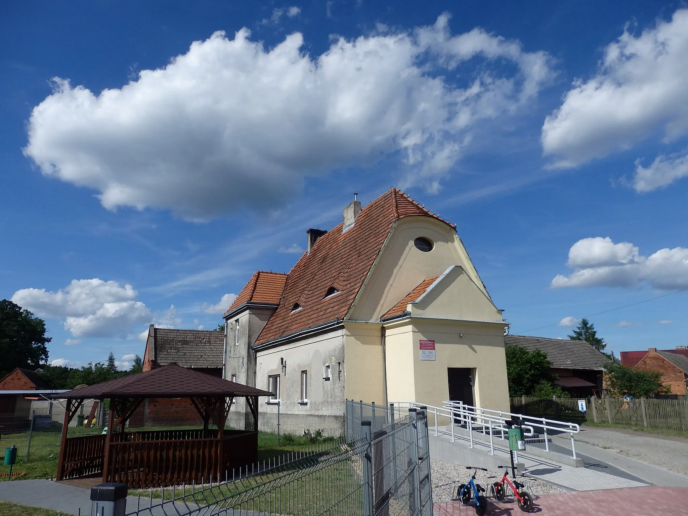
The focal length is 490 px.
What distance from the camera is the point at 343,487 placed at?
4809 mm

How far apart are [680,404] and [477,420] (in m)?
9.76

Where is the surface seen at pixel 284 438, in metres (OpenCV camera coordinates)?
(-2.28, 6.90, 18.56)

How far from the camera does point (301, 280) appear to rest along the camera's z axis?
2556 cm

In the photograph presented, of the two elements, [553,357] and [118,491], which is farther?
[553,357]

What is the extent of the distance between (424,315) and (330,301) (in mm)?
4461

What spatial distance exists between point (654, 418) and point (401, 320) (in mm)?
12874

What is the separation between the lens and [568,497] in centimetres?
910

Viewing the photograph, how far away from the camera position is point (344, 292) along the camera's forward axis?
745 inches

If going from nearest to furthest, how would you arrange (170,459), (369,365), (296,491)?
(296,491) < (170,459) < (369,365)

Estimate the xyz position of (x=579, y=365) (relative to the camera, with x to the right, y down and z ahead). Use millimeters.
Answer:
(18460, 8434, 38000)

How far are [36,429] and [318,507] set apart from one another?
29.2 meters

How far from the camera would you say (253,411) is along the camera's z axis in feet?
45.6

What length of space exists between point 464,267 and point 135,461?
14.5 metres

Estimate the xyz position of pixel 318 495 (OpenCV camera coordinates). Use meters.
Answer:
(-0.24, 2.25, 4.60)

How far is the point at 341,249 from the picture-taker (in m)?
22.8

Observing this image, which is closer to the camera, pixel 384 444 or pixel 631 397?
pixel 384 444

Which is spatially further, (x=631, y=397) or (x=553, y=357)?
(x=553, y=357)

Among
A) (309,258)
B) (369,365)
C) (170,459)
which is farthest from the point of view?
(309,258)

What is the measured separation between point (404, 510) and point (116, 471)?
23.9 feet

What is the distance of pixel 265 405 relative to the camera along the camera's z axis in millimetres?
23172

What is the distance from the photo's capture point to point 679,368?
45.5m

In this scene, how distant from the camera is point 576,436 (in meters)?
17.4
